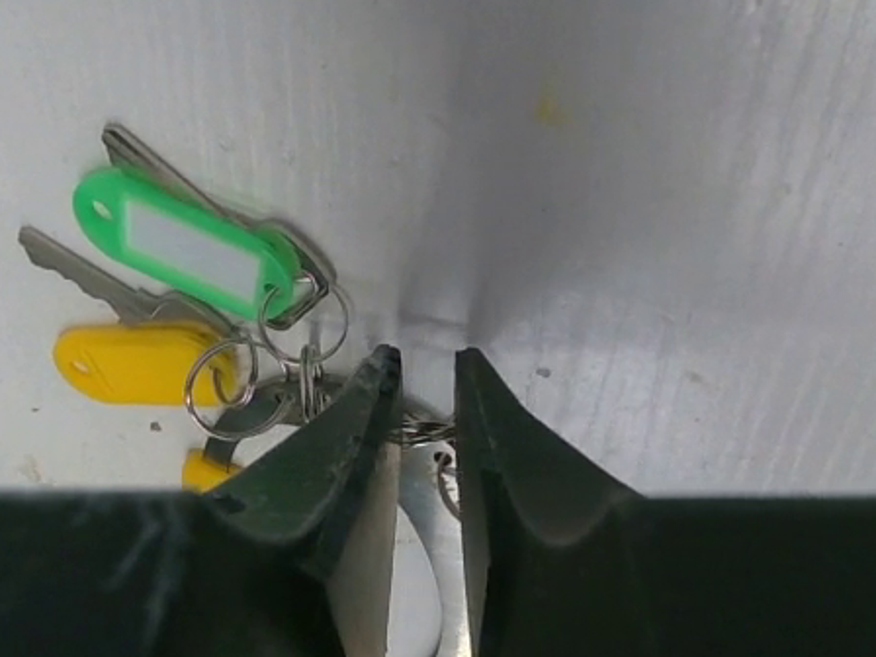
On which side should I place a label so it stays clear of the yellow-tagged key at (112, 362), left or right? right
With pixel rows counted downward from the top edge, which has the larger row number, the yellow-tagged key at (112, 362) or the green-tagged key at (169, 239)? the yellow-tagged key
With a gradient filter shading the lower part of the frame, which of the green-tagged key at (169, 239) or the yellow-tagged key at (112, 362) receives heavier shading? the yellow-tagged key
